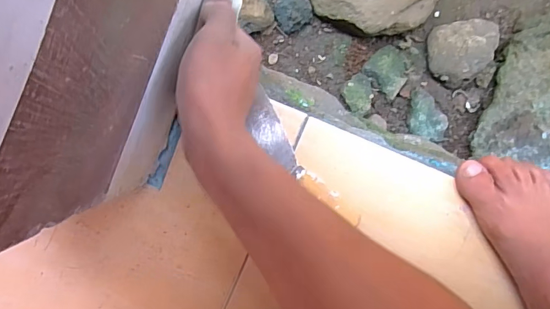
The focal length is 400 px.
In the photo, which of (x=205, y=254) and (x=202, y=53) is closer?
(x=202, y=53)

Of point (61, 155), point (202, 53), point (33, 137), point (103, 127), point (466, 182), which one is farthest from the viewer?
point (466, 182)

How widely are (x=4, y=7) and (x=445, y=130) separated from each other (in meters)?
0.818

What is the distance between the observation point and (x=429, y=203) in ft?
1.350

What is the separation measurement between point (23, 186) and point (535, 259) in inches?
15.59

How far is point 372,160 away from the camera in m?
0.410

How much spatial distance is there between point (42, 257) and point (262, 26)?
562 mm

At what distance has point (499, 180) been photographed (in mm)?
394

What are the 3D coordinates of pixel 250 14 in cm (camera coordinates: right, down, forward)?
(-4.7, -26.0, 75.9)

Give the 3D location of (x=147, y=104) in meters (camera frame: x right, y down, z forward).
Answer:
(-0.095, -0.037, 0.297)

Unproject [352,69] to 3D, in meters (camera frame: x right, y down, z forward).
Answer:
(0.155, -0.172, 0.832)

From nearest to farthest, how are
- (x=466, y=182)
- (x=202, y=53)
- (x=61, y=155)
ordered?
1. (x=61, y=155)
2. (x=202, y=53)
3. (x=466, y=182)

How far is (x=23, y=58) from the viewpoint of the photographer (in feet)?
0.445

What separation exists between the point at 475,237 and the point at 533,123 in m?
0.468

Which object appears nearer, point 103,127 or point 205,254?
point 103,127

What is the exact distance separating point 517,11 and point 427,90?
25.9 centimetres

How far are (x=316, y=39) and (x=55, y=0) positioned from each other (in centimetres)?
72.4

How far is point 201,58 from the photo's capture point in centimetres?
27.6

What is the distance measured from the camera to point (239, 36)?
1.012 feet

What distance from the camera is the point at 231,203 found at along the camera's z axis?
0.269 metres

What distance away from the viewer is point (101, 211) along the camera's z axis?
1.335 feet

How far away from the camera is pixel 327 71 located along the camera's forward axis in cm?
82.7

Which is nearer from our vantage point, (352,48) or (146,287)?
(146,287)
